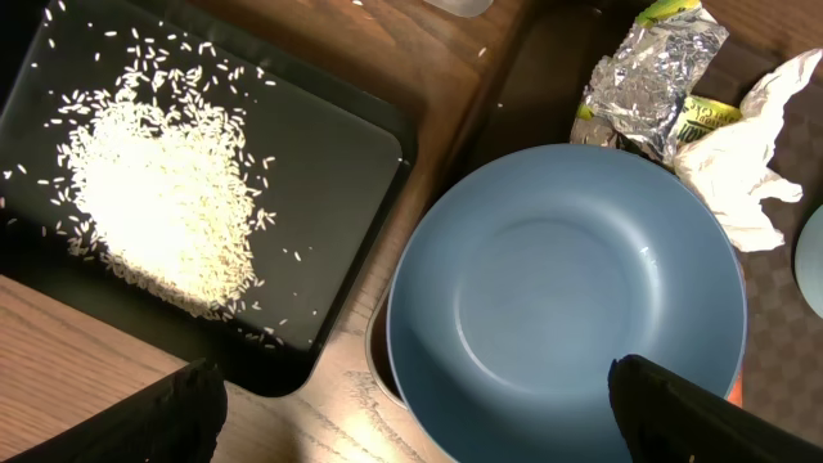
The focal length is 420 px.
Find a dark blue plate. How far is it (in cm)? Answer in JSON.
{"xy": [567, 272], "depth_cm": 27.7}
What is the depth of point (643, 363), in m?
0.086
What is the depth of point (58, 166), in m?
0.273
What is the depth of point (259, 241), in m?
0.277
